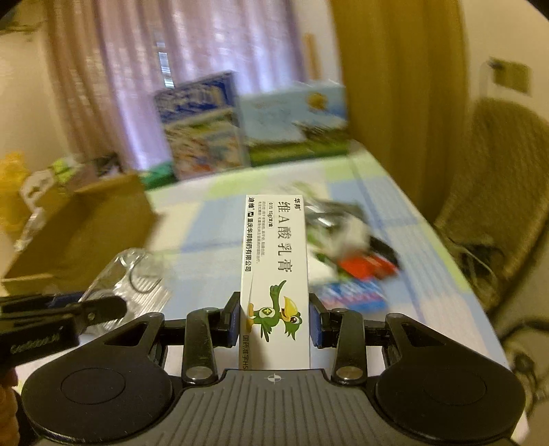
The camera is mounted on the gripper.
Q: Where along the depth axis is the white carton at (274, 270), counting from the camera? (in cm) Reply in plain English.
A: 13 centimetres, roughly.
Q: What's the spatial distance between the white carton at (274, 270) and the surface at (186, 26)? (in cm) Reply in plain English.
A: About 172 centimetres, straight-line.
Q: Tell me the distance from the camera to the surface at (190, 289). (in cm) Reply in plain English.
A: Roughly 38 centimetres from the viewpoint.
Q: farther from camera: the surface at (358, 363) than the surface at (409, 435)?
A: Yes
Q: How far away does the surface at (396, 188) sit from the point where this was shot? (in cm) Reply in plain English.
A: About 51 centimetres.
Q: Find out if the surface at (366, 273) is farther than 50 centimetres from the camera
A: No
